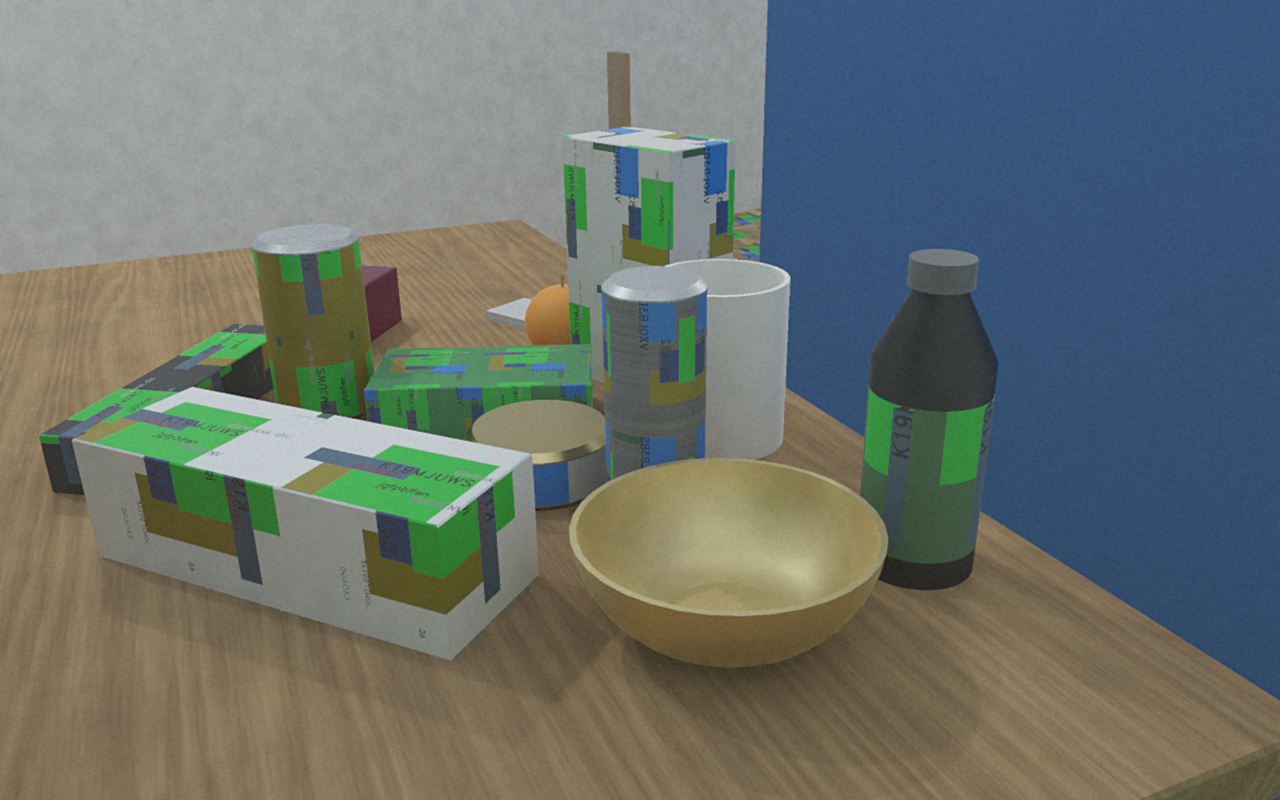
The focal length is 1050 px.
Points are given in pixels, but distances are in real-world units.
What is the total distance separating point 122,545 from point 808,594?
1.121ft

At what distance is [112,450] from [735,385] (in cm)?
33.0

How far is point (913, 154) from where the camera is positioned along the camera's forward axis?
3.619 feet

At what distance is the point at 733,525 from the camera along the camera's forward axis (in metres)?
0.520

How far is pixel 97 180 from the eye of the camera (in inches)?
126.44

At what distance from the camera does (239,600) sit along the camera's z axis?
500mm

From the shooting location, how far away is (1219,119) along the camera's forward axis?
0.777 m

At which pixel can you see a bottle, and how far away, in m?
[930, 424], 0.469 m

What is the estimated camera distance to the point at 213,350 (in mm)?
722

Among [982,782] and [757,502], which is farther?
[757,502]

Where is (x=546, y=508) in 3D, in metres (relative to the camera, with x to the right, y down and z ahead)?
(-0.052, 0.060, 0.577)

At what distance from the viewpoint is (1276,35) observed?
72.7 cm

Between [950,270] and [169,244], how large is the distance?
134.33 inches

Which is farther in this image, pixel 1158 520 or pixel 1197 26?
pixel 1158 520

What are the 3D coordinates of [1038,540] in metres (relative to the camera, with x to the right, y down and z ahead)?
(0.391, 0.138, 1.027)

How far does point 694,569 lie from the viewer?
1.673 ft

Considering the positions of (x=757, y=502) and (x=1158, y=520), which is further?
(x=1158, y=520)

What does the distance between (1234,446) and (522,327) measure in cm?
57.1
